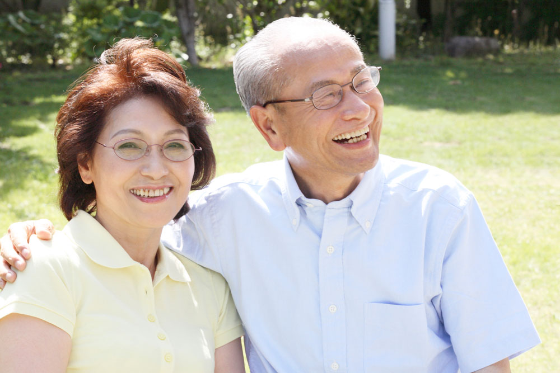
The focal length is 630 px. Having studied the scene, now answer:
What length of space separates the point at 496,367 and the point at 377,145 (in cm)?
86

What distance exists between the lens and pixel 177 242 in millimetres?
2461

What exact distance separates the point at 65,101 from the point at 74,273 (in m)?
0.65

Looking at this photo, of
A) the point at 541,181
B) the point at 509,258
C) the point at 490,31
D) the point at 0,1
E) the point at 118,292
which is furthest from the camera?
the point at 490,31

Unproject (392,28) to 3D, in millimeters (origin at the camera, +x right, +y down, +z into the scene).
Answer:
(2430, -3418, 13547)

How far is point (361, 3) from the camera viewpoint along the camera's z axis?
14328 mm

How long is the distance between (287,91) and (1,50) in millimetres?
12070

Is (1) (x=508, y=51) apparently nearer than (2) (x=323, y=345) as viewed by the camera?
No

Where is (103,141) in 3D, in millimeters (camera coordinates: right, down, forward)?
(-589, -152, 2094)

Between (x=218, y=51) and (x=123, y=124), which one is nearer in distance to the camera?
(x=123, y=124)

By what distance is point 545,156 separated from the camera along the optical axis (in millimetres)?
6750

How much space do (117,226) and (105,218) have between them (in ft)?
0.19

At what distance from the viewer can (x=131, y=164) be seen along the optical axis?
2.07 metres

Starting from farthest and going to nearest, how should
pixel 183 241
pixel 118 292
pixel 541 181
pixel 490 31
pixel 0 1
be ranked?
pixel 490 31
pixel 0 1
pixel 541 181
pixel 183 241
pixel 118 292

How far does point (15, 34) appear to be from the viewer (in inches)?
497

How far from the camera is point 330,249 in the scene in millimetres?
2197

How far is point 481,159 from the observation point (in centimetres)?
665

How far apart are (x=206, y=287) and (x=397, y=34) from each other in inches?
544

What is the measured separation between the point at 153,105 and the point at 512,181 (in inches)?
185

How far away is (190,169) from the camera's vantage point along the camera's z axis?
2.18 meters

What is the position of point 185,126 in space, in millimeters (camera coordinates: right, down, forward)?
(-332, -211, 2201)

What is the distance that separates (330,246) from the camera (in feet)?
7.22

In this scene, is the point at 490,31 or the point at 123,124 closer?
the point at 123,124
